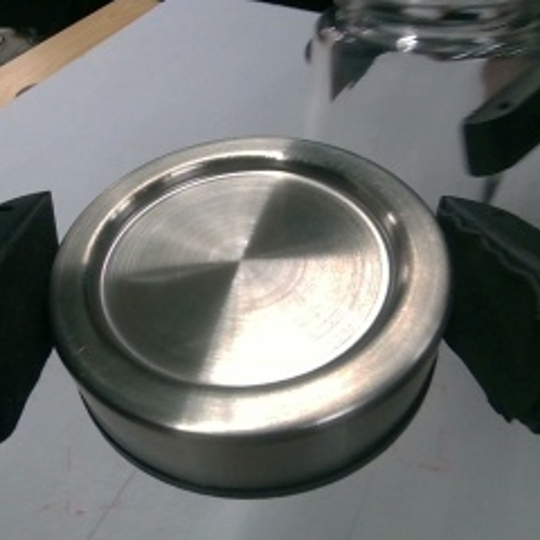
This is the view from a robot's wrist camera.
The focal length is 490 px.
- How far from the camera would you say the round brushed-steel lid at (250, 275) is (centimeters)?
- Estimated at 9.2 cm.
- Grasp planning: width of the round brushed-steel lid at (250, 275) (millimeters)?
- 68 mm or so.
